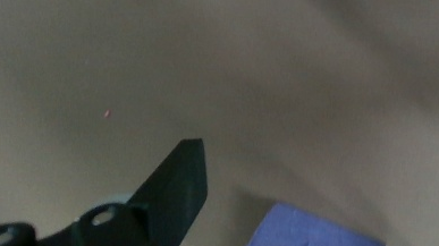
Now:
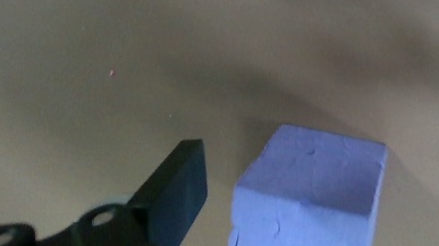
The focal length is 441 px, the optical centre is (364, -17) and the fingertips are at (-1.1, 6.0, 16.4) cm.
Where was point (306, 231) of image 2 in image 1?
out of view
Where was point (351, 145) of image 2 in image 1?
[348, 240]
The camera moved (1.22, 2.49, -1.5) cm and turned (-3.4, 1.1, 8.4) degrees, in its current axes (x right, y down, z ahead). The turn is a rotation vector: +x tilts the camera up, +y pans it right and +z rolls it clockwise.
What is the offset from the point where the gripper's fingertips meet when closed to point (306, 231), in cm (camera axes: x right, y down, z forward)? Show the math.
Match in image 1: out of view, so can't triangulate
Estimated depth ≈ 18.1 cm
Right of the camera = (x − centre x) × depth / focal length = (306 − 364) × 18.1 / 441 = -2.4 cm
Down from the camera = (y − centre y) × depth / focal length = (231 − (-17)) × 18.1 / 441 = 10.2 cm
From the fingertips = (right, down, depth) − fingertips = (-2.4, 10.2, 18.1) − (-1.1, 6.0, 16.4) = (-1.3, 4.2, 1.7) cm
Would the fingertips close on that exact spot? no
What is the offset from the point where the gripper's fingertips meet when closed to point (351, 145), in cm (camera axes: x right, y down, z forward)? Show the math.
Match in image 1: (348, 240)
Lens distortion: small
Corrected for the turn = (348, 240) rotated by (3.4, -1.1, -8.4) degrees = (375, 206)
Parallax in y = 206 − 145 = 61 px
Pixels from centre = 206 − (-17) = 223 px
Depth = (focal length × move down − pixels from centre × move ahead) / parallax = (441 × 2.49 − 223 × (-1.5)) / 61 = (1098.09 − (-334.5)) / 61 = 1432.59 / 61 = 23.5 cm
Right of the camera = (x − centre x) × depth / focal length = (351 − 364) × 23.5 / 441 = -0.7 cm
Down from the camera = (y − centre y) × depth / focal length = (145 − (-17)) × 23.5 / 441 = 8.6 cm
From the fingertips = (right, down, depth) − fingertips = (-0.7, 8.6, 23.5) − (-1.1, 6.0, 16.4) = (0.4, 2.6, 7.1) cm
Would the fingertips close on that exact spot? no
